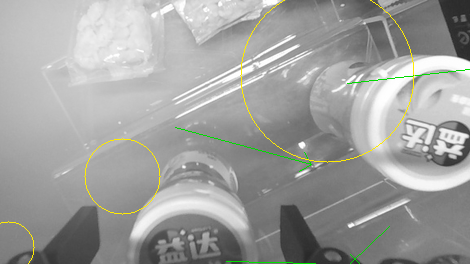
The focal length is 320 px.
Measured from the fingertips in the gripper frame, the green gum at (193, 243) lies 0.1 inches right, 0.0 inches down and 1.1 inches back.
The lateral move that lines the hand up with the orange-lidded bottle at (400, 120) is 3.3 inches right.
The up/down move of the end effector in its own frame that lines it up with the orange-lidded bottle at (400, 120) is 2.0 inches up.
